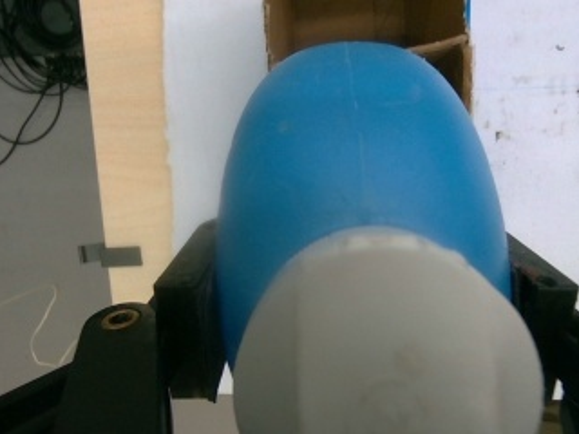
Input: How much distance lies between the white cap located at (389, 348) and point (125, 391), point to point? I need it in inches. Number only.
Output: 1.5
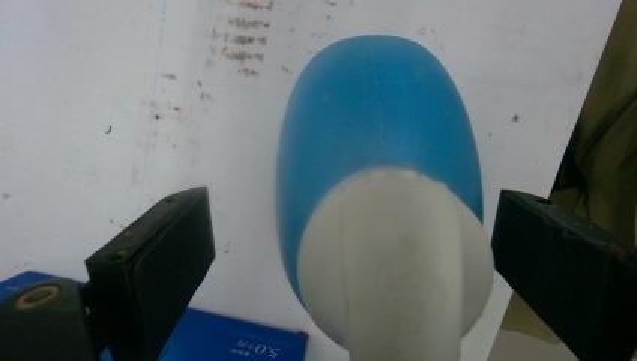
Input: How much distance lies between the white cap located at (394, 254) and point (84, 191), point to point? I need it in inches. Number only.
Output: 11.4
